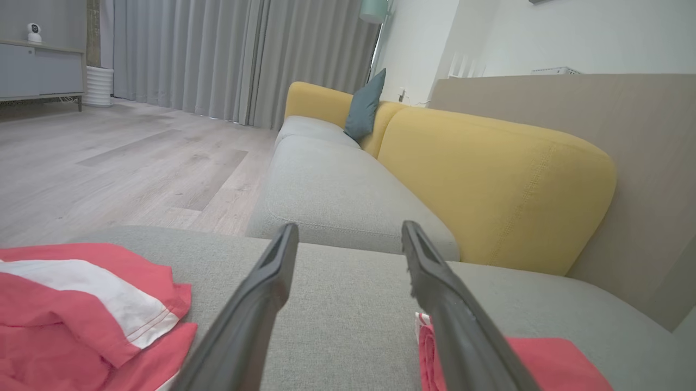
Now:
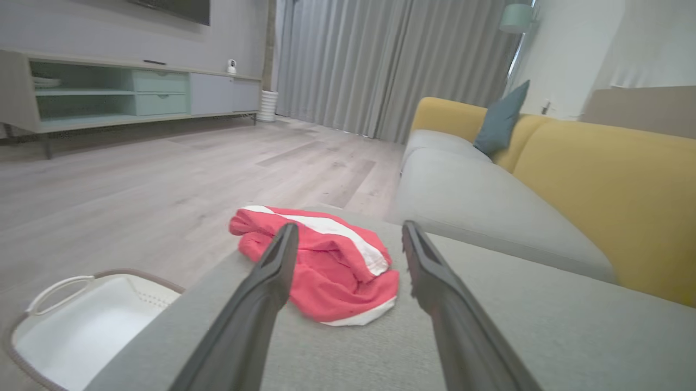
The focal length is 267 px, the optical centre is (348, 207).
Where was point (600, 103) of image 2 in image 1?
[441, 91]
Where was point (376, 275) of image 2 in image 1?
[145, 346]
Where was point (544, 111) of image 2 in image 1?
[400, 98]
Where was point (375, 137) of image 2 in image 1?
[248, 123]
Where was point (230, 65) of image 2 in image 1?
[32, 31]
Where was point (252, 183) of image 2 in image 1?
[66, 192]
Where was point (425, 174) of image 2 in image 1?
[286, 165]
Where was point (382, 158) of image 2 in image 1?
[255, 147]
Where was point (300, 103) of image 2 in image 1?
[148, 83]
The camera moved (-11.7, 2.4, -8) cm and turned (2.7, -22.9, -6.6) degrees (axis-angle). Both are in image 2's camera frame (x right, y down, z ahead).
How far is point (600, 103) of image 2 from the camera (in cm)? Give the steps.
Match in image 1: (441, 91)
Lens distortion: too large to triangulate
Depth by eye ~ 143.2 cm
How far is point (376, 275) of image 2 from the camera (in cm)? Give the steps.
Match in image 1: (145, 346)
Lens distortion: too large to triangulate
Depth by eye ~ 33.2 cm
